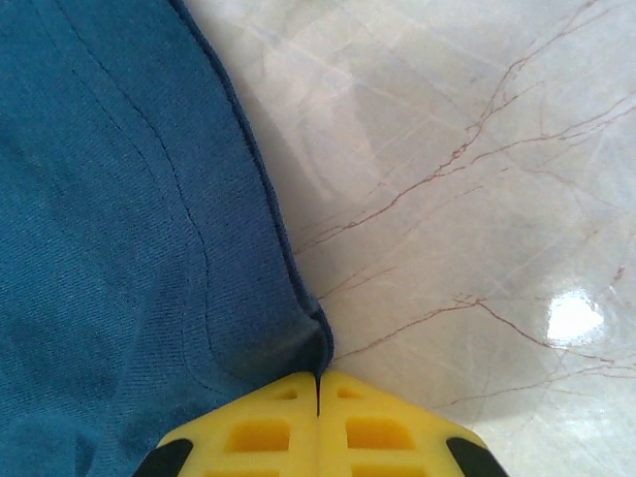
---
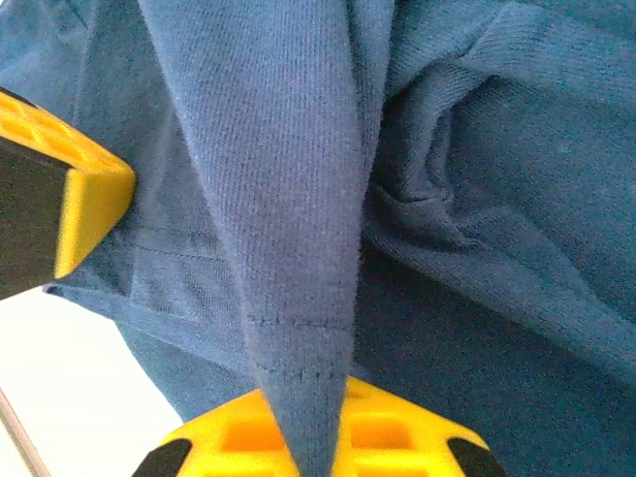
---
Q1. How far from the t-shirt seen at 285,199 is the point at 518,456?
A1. My estimate is 0.075 m.

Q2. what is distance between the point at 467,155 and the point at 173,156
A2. Estimated: 0.084 m.

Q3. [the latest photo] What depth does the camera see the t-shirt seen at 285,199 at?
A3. It's roughly 0.061 m from the lens.

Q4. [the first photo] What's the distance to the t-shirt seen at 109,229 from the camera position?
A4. The t-shirt seen at 109,229 sits about 0.092 m away.

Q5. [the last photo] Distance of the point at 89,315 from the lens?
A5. The camera is 0.166 m from the point at 89,315.

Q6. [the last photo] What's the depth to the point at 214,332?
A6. It's 0.115 m away.

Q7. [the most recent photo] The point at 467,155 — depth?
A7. 0.092 m, roughly.

